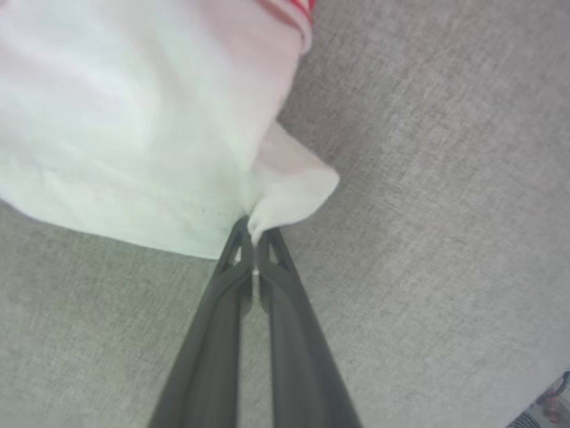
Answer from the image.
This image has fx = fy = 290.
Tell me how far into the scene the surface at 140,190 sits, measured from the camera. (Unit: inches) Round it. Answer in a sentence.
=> The surface at 140,190 has a depth from the camera of 4 in.
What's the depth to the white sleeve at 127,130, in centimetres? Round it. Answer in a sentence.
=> From where the picture was taken, the white sleeve at 127,130 is about 9 cm away.
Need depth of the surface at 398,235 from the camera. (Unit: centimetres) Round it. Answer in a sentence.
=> The surface at 398,235 lies at roughly 11 cm from the camera.
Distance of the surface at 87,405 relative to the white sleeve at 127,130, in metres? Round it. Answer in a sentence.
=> The Euclidean distance from the white sleeve at 127,130 to the surface at 87,405 measures 0.13 m.
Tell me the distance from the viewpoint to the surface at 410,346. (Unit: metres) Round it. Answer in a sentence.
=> The surface at 410,346 appears at a camera distance of 0.13 m.
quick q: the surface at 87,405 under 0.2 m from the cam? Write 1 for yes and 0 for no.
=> 1
